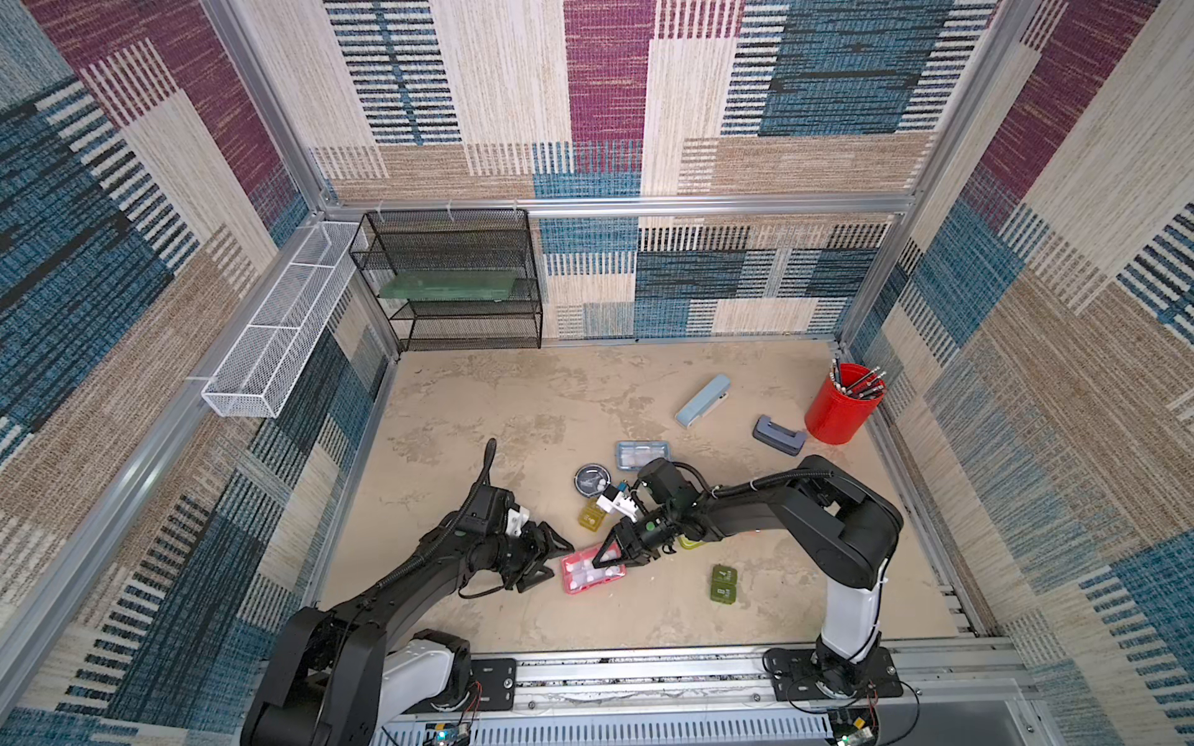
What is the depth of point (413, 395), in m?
1.14
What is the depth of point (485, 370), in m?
1.19
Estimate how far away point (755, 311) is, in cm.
122.3
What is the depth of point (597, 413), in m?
1.10
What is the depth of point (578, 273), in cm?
111.8
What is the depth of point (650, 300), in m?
1.19
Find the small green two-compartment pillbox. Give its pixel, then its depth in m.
(722, 589), 0.819 m
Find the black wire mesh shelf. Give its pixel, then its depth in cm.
(446, 275), 108.7 cm
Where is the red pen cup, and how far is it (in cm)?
(849, 398), 91.7 cm
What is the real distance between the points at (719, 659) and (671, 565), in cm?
16.5
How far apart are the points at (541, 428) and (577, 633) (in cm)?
43.4
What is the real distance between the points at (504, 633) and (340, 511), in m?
0.46
